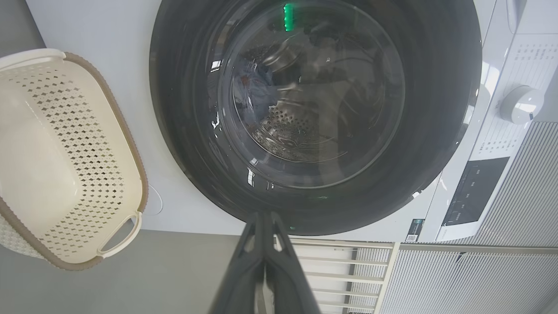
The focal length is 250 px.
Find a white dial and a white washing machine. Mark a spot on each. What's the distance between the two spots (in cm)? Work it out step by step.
White dial: pixel (522, 104), depth ≈ 32.7 cm
White washing machine: pixel (341, 111), depth ≈ 40.1 cm
Difference in the image plane ≈ 23.8 cm
Depth difference = 40.1 − 32.7 = 7.4 cm
Distance = √(difference in the image plane² + depth difference²) = √(23.8² + 7.4²) = 24.9 cm
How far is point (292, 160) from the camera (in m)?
0.458
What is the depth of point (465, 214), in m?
0.451
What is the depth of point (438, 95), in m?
0.319
